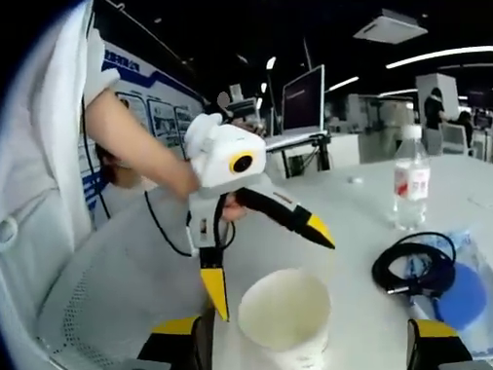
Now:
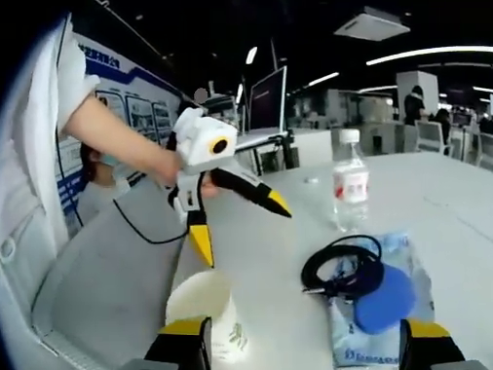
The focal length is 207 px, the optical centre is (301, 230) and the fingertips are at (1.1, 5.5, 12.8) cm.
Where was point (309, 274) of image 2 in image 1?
[382, 272]
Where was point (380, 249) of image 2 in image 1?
[453, 246]
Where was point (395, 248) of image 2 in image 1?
[459, 246]
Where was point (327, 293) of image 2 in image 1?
[410, 291]
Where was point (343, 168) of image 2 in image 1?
[407, 164]
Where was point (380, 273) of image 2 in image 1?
[453, 270]
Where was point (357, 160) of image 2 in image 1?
[419, 156]
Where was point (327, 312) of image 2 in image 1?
[410, 310]
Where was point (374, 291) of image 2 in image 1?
[450, 288]
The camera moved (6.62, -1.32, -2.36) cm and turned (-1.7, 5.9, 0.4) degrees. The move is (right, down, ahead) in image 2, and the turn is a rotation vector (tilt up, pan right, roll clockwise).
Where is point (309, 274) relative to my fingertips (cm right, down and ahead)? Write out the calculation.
Same point in image 1: (382, 272)
Lens distortion: too large to triangulate
Depth ≈ 27.7 cm
Right of the camera = (x - centre x) × depth / focal length = (309 - 301) × 27.7 / 207 = 1.1 cm
Down from the camera = (y - centre y) × depth / focal length = (274 - 230) × 27.7 / 207 = 5.9 cm
Offset = (right, down, depth) - fingertips = (1.1, 5.9, 27.7) - (1.1, 5.5, 12.8) = (0.0, 0.4, 14.9) cm
Between the fingers? no
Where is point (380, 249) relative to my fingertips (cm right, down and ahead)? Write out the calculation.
Same point in image 1: (453, 246)
Lens distortion: too large to triangulate
Depth ≈ 25.0 cm
Right of the camera ≈ 10.0 cm
Down from the camera ≈ 2.5 cm
Offset = (right, down, depth) - fingertips = (10.0, 2.5, 25.0) - (1.1, 5.5, 12.8) = (8.9, -3.0, 12.2) cm
Between the fingers? no
